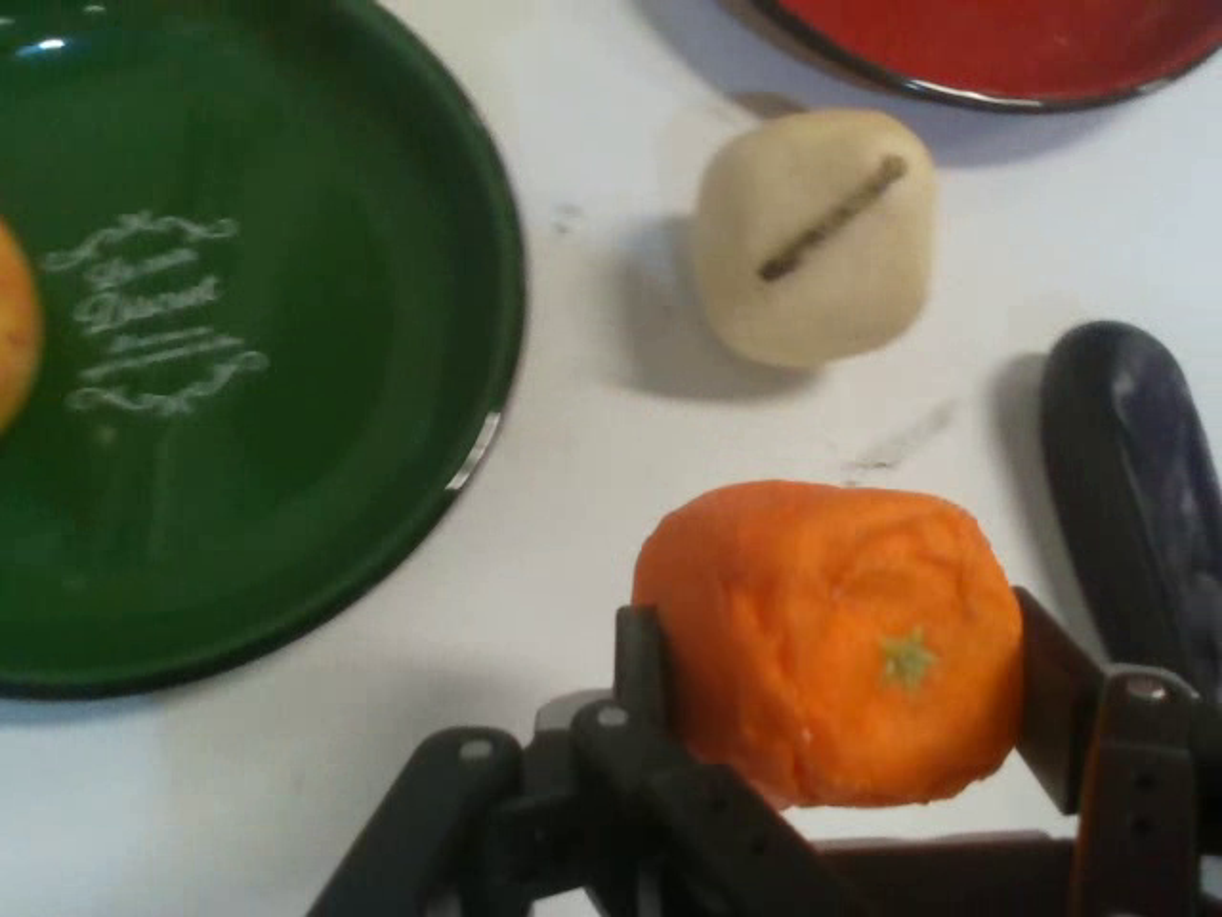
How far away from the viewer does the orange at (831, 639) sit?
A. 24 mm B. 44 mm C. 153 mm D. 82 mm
C

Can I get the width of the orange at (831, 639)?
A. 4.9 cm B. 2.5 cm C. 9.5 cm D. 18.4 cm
A

